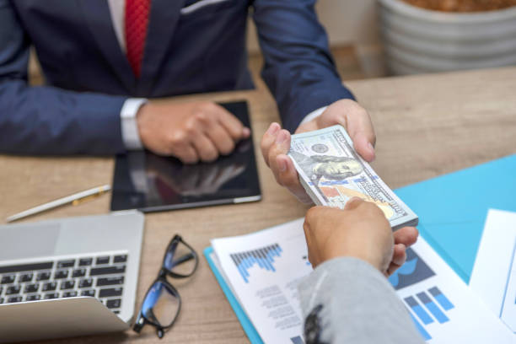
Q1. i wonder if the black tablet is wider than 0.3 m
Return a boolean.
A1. False

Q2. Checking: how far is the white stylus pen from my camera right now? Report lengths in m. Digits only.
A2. 0.926

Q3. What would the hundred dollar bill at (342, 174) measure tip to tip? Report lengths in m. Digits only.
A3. 0.159

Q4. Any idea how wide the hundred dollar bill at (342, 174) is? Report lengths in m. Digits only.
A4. 0.066

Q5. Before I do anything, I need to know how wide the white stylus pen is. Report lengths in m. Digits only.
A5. 0.009

